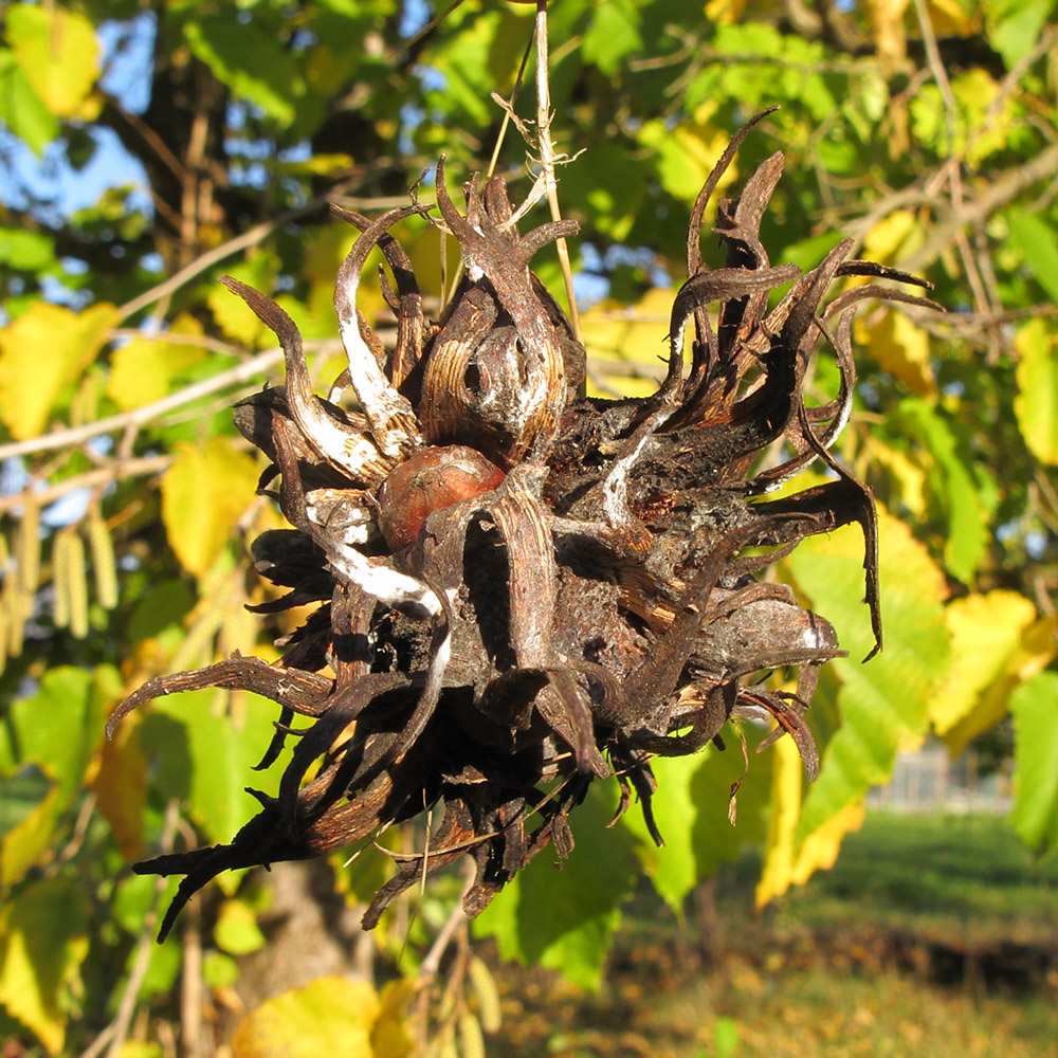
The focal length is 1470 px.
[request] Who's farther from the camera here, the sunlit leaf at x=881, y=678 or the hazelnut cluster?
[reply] the sunlit leaf
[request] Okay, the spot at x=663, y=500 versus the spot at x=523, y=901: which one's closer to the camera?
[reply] the spot at x=663, y=500
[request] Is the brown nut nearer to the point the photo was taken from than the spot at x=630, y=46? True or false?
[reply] true
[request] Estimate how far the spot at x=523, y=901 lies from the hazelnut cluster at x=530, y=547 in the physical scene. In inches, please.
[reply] 5.5 inches
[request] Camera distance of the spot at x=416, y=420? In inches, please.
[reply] 6.5 inches
